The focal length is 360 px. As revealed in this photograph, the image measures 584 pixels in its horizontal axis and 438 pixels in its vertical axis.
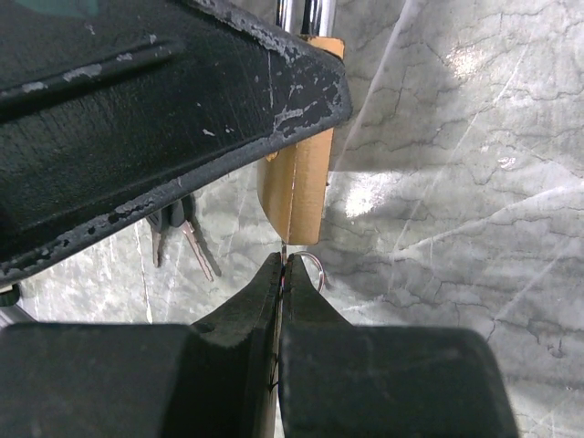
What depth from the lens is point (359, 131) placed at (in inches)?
5.11

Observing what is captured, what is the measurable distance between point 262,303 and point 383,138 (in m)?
0.071

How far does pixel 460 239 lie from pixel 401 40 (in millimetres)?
67

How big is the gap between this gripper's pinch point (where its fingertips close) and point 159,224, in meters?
0.096

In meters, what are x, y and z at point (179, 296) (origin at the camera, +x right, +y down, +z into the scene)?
(-0.078, 0.051, 0.232)

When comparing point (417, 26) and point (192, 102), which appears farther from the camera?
point (417, 26)

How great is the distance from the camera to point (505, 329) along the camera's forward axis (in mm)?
117

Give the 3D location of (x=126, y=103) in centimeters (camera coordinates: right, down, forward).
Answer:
(-3.0, -2.0, 6.3)

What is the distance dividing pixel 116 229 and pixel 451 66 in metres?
0.101

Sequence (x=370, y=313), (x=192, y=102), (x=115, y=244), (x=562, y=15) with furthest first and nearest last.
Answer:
1. (x=115, y=244)
2. (x=370, y=313)
3. (x=562, y=15)
4. (x=192, y=102)

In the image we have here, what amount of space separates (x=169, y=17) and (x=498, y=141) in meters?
0.093

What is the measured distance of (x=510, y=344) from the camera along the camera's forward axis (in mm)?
117

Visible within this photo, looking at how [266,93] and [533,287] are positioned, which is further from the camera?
[533,287]

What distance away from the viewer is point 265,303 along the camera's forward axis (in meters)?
0.092

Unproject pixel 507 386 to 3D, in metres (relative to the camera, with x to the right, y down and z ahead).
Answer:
(0.072, 0.058, 0.122)

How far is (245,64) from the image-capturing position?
0.221 ft

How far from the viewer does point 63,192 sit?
6.3cm

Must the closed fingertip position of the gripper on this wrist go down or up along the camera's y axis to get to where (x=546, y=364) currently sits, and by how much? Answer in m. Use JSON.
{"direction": "down", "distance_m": 0.028}

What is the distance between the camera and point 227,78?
0.067 m

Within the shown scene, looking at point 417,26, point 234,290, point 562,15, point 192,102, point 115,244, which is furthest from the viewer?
point 115,244

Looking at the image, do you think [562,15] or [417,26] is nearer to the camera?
[562,15]

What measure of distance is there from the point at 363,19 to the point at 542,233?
87 millimetres

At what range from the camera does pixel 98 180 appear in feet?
0.212

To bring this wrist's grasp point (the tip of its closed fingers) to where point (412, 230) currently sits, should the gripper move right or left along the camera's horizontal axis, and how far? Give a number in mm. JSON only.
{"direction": "right", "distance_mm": 46}

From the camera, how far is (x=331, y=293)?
15.7 cm

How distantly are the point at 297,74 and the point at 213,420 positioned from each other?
0.199ft

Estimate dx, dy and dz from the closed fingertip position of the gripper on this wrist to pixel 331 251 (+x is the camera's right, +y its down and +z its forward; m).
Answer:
(0.019, -0.004, 0.002)
